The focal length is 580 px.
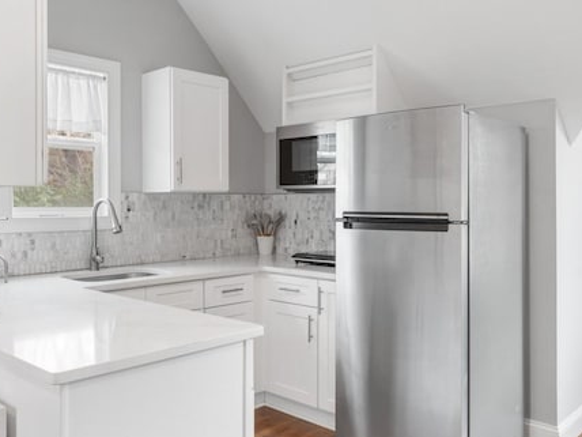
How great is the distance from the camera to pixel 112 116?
3689mm

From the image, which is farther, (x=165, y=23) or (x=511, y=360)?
(x=165, y=23)

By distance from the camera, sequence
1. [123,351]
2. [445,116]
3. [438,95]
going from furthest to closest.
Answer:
[438,95]
[445,116]
[123,351]

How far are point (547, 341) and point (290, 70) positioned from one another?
2.25 meters

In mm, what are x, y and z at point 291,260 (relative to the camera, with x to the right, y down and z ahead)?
(4, 291, 4057)

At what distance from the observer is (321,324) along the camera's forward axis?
130 inches

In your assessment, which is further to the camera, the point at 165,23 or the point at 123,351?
the point at 165,23

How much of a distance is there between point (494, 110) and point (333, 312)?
1.48 meters

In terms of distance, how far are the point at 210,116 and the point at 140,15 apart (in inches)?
31.9

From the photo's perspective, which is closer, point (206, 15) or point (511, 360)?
point (511, 360)

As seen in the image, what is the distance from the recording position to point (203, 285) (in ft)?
11.0

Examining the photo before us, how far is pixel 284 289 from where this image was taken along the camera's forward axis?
350 centimetres

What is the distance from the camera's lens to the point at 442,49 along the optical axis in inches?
126

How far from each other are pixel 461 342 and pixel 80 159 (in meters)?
2.50

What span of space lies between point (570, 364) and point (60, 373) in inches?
113

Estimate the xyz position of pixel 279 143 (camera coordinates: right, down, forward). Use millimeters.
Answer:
(-76, -491, 3784)

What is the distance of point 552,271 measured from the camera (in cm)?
311

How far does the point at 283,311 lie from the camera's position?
3510mm

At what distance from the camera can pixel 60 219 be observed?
3.46 m

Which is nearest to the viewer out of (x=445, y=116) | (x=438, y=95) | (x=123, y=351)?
(x=123, y=351)

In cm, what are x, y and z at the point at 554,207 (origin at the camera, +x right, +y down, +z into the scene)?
(140, -6, 311)

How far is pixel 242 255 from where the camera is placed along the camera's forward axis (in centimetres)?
449

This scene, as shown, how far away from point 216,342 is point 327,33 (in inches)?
94.9
